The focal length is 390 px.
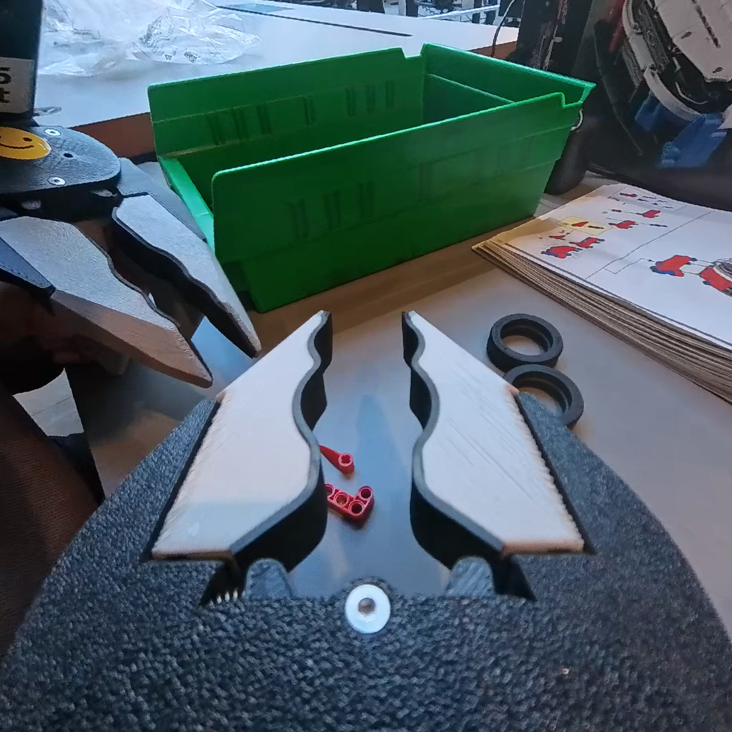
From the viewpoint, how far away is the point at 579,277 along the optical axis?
263 millimetres

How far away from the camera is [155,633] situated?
5.4 cm

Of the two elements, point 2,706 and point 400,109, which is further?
point 400,109

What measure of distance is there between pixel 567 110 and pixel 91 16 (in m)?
0.524

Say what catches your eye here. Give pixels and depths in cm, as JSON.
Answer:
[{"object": "green bin", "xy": [385, 192], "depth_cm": 25.4}, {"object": "L-shaped beam", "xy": [352, 499], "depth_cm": 18.2}]

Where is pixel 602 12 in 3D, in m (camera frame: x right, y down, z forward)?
(0.211, -0.316, 0.341)

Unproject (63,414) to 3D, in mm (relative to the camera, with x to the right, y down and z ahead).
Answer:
(-826, 129, 1092)

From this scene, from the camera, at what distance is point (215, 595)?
2.31 inches

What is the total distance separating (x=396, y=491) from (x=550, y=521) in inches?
5.04

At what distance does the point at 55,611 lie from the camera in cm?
5.6

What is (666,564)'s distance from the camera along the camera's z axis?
6.1 centimetres

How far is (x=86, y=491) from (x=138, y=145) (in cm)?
32.1

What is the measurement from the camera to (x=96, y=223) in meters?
0.193

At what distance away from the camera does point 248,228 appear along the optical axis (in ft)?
0.738

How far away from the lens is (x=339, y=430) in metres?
0.214

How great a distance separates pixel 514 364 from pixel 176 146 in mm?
342

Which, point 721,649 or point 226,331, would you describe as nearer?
point 721,649

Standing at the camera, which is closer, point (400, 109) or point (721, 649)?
point (721, 649)
